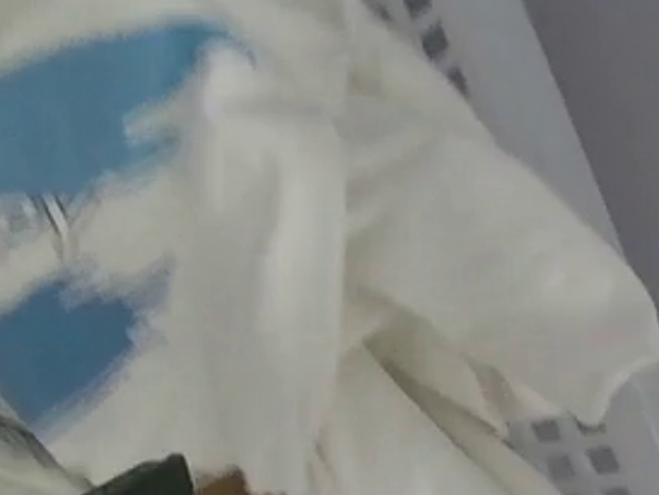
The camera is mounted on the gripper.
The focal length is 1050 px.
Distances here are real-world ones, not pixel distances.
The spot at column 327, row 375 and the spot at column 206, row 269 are 3.4 centimetres apart.
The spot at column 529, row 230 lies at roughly 21.9 centimetres from the camera.
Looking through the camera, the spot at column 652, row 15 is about 27.8 centimetres away.
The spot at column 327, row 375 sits 21.3 centimetres from the camera.
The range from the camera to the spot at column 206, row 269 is 22.5 centimetres.
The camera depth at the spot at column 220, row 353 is 22.2 centimetres.
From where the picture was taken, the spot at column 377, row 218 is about 22.5 centimetres away.
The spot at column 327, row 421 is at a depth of 23.2 centimetres.
